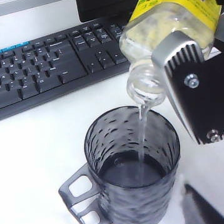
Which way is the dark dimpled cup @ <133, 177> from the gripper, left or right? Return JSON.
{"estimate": "right"}
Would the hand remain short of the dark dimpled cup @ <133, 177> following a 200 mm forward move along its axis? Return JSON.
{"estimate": false}
